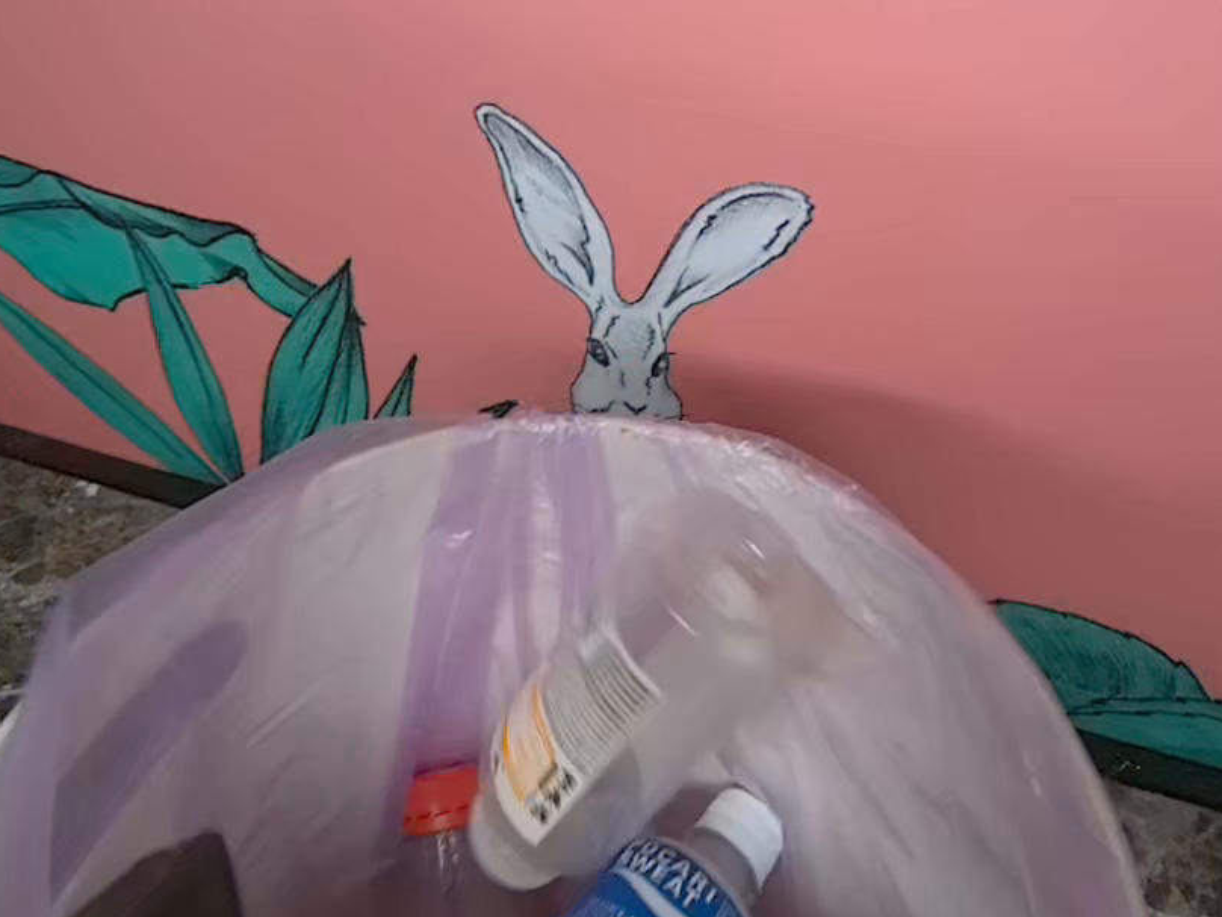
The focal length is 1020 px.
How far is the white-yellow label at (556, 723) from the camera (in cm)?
34.9
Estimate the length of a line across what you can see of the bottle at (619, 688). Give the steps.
Actual size ≈ 6.6 cm
Endpoints: (572, 637), (692, 767)
Size in pixels = sqrt((692 - 572)^2 + (767 - 637)^2) = 177 px
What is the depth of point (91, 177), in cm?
56.7
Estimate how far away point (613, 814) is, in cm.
36.6
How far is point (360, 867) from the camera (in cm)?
36.6
